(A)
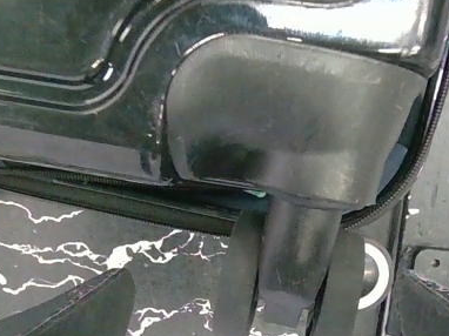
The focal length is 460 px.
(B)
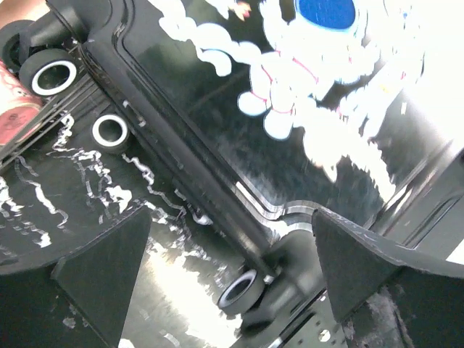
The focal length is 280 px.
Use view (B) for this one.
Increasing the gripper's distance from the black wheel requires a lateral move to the right.
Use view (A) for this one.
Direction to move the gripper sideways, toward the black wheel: right.
